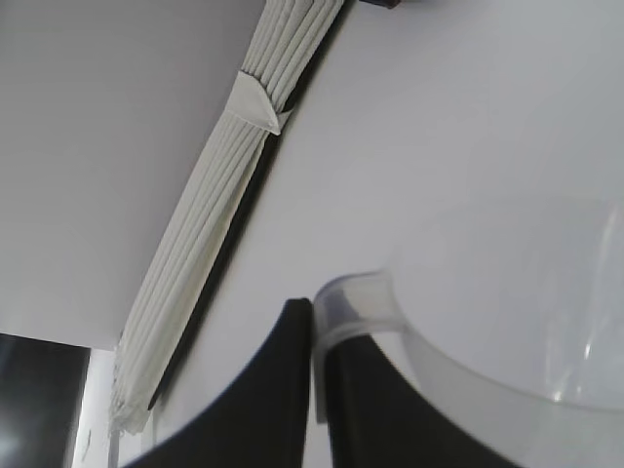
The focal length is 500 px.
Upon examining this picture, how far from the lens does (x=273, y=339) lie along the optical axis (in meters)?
0.098

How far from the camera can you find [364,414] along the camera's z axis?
0.241ft

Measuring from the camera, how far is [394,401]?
0.078 meters

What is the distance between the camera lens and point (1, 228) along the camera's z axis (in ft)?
2.276

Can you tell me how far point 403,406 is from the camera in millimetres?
76

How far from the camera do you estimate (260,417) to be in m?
0.073
